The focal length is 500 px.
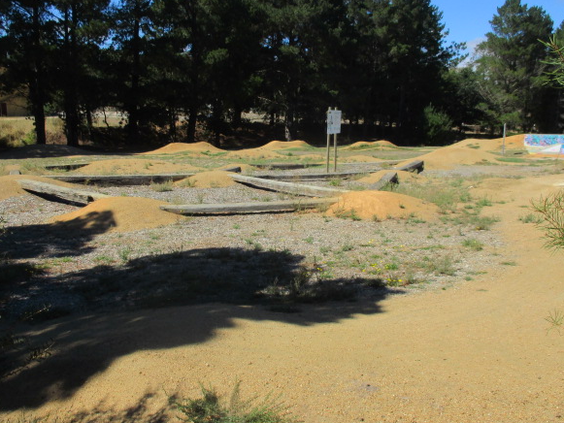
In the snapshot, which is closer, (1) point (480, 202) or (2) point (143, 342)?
(2) point (143, 342)

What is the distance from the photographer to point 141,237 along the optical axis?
31.4 ft

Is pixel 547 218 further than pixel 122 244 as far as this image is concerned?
No

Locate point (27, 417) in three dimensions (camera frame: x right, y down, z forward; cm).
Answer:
(-178, 145, 355)

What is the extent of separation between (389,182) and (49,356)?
12.5m

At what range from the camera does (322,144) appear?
149 feet

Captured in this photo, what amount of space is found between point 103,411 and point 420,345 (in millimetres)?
2775

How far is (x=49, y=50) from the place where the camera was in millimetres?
31860

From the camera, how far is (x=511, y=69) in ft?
154

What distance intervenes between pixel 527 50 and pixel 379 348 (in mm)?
48021

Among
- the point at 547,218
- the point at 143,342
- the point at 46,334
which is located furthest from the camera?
the point at 46,334

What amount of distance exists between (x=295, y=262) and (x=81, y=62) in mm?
30585

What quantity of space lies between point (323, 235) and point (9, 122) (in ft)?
128

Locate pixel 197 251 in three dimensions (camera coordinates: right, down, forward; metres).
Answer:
(-1.45, 0.69, 8.64)

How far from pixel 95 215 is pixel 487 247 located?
306 inches

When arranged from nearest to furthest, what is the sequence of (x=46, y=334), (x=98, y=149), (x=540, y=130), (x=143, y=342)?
(x=143, y=342) → (x=46, y=334) → (x=98, y=149) → (x=540, y=130)

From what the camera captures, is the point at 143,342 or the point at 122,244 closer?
the point at 143,342

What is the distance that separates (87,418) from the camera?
11.4 ft

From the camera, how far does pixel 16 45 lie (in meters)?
29.0

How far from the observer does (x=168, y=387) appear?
367 cm

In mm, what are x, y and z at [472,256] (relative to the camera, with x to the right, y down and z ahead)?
(3278, 778, 8616)

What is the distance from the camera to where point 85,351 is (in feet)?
14.0

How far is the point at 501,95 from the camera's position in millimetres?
47163
